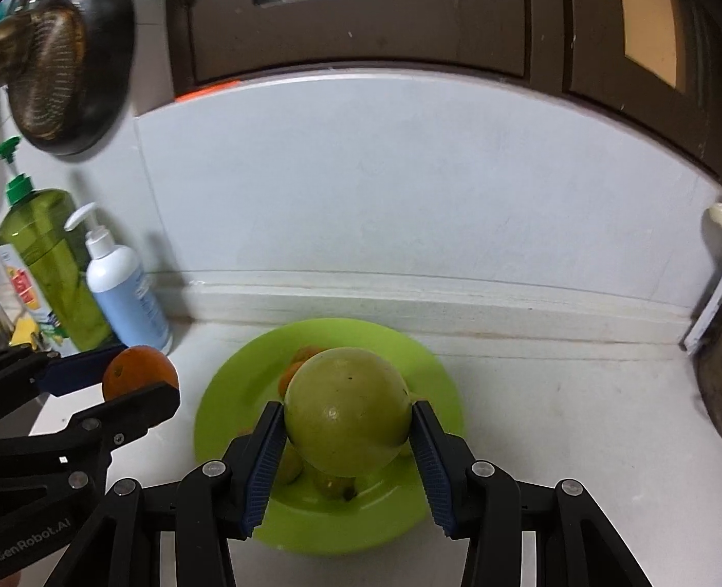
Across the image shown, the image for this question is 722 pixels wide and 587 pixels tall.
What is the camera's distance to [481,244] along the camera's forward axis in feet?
0.917

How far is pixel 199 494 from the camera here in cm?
5.9

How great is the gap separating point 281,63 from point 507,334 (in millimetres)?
368

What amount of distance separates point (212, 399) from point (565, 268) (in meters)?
0.366

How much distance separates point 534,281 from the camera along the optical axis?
297 mm

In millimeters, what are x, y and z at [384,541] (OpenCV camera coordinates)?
(17, 157, 157)

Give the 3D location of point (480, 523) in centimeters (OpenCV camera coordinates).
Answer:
(2.8, 5.2, 5.5)

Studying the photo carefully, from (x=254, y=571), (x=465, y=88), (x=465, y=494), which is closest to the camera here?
(x=465, y=494)

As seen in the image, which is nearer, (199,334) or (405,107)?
(405,107)

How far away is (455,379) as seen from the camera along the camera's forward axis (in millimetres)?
284

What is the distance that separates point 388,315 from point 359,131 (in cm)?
18.0

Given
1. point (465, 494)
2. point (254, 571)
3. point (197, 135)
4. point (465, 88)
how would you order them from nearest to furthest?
point (465, 494) → point (254, 571) → point (465, 88) → point (197, 135)

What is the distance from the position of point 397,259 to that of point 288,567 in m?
0.277

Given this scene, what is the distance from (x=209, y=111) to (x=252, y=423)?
0.272 metres

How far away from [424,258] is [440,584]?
27.5 cm

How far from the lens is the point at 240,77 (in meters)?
0.248

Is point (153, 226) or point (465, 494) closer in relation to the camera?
point (465, 494)

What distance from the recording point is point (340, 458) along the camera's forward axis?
9.4 centimetres

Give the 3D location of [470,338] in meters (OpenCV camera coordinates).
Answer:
(0.119, 0.047, 0.327)

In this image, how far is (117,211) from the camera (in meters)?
0.275

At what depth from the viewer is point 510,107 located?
0.198 metres

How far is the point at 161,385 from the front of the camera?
111mm

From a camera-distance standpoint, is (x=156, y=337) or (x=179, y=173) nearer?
(x=179, y=173)
